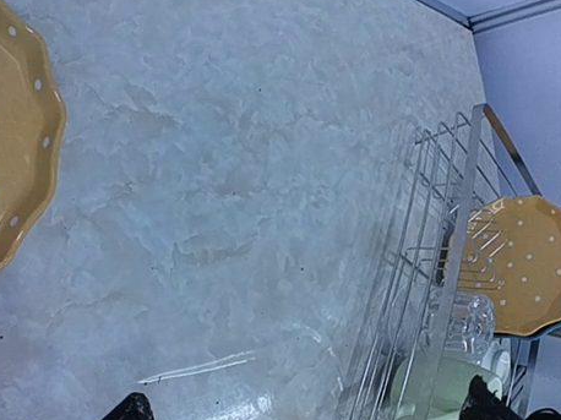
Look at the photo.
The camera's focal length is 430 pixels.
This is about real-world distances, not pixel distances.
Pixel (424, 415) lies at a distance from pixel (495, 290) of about 24.2 centimetres.
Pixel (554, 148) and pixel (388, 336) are 52.7 centimetres apart.
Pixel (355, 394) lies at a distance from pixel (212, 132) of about 30.4 centimetres.
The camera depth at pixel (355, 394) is 42.9 centimetres.
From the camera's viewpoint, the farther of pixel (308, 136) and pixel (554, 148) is pixel (554, 148).
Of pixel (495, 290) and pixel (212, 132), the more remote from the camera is pixel (495, 290).
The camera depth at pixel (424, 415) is 31.7 centimetres.
